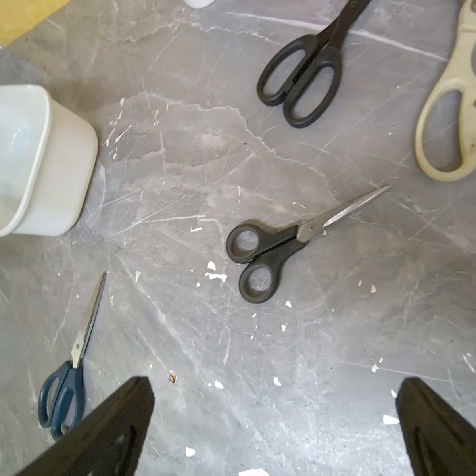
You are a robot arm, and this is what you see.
Counting only the direction the gripper points, the black scissors located at (320, 47) is ahead of the jaw tips by 8.4 inches.
The gripper's remaining advance to be level with the navy scissors located at (53, 410) is 4.6 inches.
Before approaching the navy scissors located at (53, 410), the arm must first move 9.2 inches left and 7.8 inches down.
The black scissors located at (320, 47) is positioned to the gripper's right.
